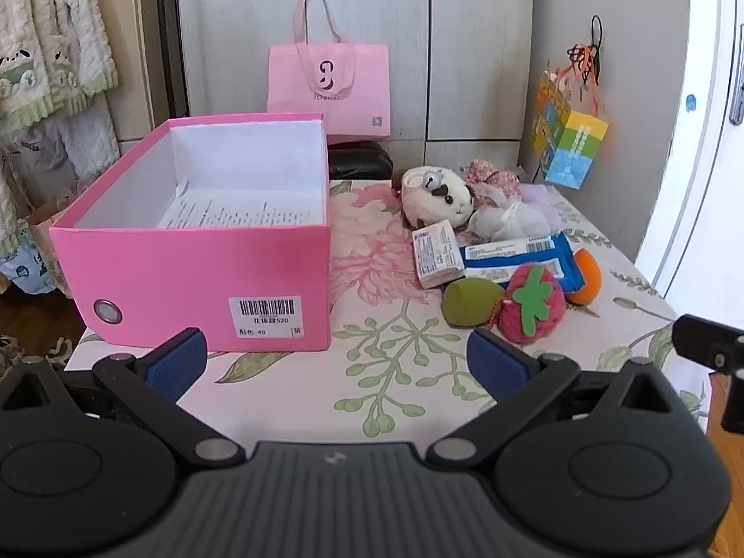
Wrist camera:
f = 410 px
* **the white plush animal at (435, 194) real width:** 7.8 cm
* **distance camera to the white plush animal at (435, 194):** 41.4 cm
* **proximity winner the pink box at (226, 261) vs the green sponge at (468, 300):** the pink box
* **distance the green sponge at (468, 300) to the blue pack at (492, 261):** 7.9 cm
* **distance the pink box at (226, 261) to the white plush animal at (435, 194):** 24.5 cm
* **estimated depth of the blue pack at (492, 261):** 36.5 cm
